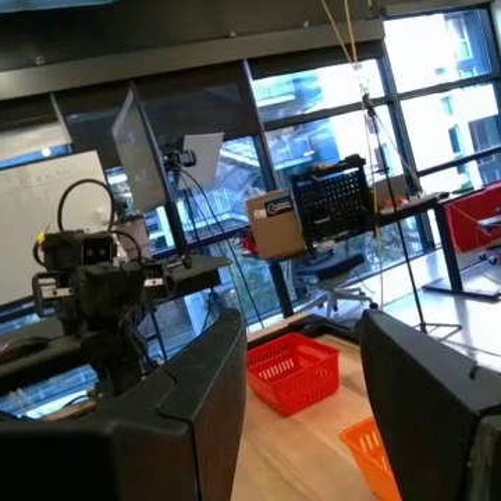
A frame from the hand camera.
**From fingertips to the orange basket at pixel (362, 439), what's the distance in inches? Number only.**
14.2

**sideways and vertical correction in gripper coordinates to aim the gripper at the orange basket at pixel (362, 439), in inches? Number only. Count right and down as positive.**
(3.1, 10.2)

